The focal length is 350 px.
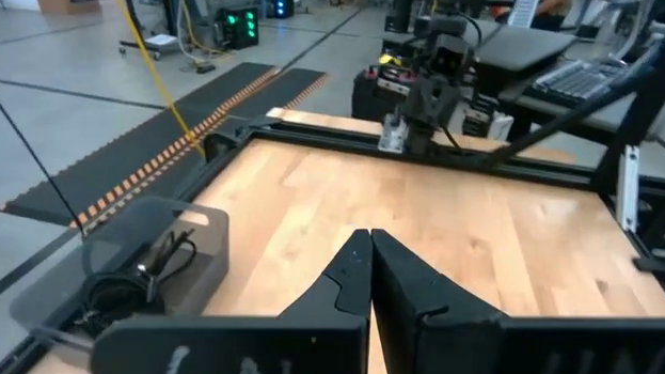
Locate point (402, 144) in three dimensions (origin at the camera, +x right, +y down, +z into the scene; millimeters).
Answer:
(150, -90, 738)

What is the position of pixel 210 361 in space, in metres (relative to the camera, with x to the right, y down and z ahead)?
(-0.012, 0.018, 0.035)

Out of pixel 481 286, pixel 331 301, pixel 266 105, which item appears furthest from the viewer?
pixel 266 105

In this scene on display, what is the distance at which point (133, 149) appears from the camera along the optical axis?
2.354 m

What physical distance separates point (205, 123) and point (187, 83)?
967 mm

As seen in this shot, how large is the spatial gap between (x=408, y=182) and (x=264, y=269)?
0.333m

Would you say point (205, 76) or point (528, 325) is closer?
point (528, 325)

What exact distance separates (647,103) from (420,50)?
406mm

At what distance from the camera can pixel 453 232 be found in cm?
55.6

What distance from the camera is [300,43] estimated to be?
195.42 inches

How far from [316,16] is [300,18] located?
0.376 metres

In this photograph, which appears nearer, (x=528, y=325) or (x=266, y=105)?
(x=528, y=325)

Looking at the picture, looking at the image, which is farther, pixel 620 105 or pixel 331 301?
pixel 620 105

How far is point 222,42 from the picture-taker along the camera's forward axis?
455.0cm

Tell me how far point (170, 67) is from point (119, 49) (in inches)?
38.33

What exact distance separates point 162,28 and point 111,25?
1155 millimetres

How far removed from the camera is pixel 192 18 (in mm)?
4451

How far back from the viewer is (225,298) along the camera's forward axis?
430 mm

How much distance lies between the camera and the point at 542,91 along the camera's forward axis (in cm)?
88.5

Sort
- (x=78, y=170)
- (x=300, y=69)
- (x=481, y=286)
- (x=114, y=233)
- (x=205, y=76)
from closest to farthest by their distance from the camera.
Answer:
(x=114, y=233)
(x=481, y=286)
(x=78, y=170)
(x=205, y=76)
(x=300, y=69)

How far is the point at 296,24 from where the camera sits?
19.473ft

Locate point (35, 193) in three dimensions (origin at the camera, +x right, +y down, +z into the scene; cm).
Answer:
(-164.8, 3.9, 191.8)

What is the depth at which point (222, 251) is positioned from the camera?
1.413 feet
